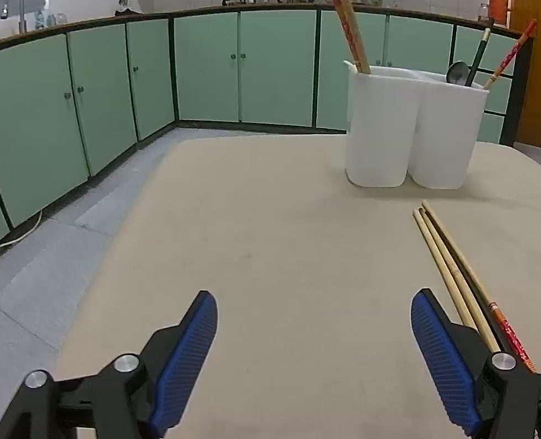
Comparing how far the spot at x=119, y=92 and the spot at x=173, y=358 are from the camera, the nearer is the spot at x=173, y=358.
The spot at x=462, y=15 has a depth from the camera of 1.70 m.
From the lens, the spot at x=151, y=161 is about 1.74 m away.
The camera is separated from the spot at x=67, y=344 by 0.19 m.
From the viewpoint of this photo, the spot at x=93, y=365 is 0.18 m away.
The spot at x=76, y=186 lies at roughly 1.40 m from the camera.
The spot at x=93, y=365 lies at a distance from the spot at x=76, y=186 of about 1.48 m.
